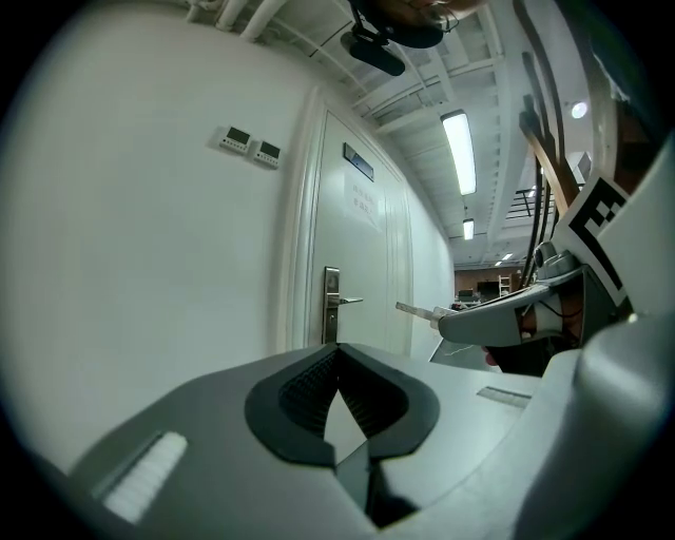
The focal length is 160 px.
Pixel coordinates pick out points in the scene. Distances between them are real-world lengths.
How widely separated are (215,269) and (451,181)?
2663 millimetres

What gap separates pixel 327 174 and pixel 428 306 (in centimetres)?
176.7

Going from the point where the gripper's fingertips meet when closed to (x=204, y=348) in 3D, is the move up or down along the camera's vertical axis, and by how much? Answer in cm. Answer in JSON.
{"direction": "down", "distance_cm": 13.5}

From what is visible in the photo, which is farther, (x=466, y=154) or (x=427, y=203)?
(x=427, y=203)

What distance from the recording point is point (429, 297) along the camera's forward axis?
173.5 cm

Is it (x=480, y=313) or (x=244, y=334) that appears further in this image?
(x=244, y=334)

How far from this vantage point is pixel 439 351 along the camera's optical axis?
2081 mm

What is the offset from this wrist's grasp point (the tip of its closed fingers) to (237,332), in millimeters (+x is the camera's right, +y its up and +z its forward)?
(-258, -111, 236)

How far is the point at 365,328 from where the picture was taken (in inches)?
29.19

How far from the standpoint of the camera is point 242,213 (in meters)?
0.371

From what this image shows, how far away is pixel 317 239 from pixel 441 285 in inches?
104.18

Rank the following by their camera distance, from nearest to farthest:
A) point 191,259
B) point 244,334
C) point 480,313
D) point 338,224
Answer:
point 480,313 → point 191,259 → point 244,334 → point 338,224

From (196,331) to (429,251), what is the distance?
2.199 metres

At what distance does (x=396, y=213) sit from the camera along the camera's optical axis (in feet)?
3.592

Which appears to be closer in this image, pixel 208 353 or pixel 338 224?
pixel 208 353

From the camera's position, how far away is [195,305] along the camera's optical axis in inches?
11.11

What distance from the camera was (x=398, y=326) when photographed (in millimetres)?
1012

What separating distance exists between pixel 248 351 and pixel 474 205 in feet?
11.484

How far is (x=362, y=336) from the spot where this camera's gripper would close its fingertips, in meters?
0.678

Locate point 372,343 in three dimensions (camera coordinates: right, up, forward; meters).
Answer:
(0.185, -0.398, 0.778)

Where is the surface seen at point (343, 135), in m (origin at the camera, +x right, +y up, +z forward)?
(0.032, 0.718, 0.720)

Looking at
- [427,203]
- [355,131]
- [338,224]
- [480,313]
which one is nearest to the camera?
[480,313]

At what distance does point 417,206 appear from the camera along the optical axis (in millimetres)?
1594

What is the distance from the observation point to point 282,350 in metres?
0.422

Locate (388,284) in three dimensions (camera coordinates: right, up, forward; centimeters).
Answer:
(30.9, -10.1, 93.3)

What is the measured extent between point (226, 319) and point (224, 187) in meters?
0.332

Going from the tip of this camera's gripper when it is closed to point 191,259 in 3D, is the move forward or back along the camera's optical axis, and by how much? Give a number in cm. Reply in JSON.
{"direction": "forward", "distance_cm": 17.2}
